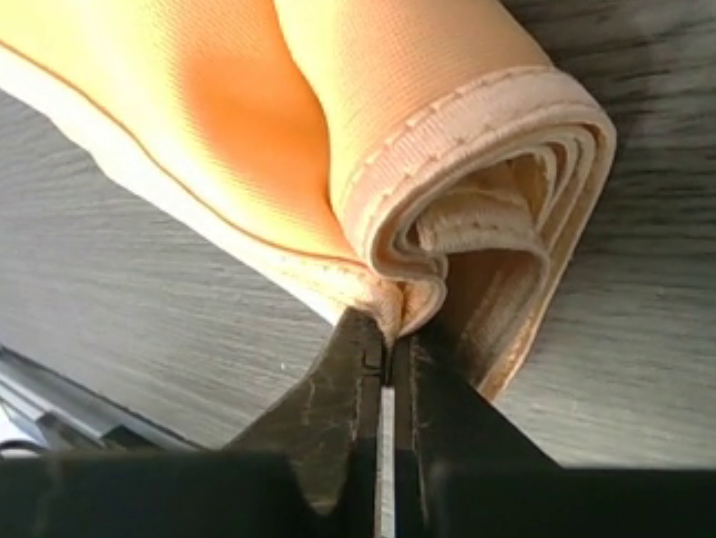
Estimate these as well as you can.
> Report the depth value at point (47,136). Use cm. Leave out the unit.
29.5
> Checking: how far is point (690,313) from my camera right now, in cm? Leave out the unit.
11.8
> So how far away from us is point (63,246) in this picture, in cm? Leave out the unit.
35.5
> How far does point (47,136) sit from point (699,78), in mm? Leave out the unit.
245
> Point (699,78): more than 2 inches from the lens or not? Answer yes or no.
yes
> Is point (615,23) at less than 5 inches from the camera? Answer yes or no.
yes
